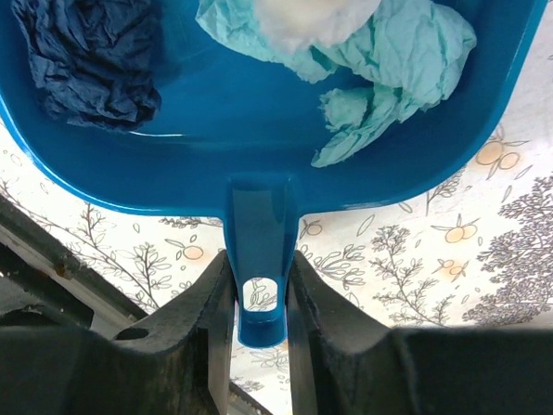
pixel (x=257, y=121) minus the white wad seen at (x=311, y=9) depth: 4 cm
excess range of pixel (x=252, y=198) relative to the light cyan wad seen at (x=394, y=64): 2 cm
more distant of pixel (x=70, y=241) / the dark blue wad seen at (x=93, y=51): pixel (x=70, y=241)
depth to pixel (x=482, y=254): 21 cm
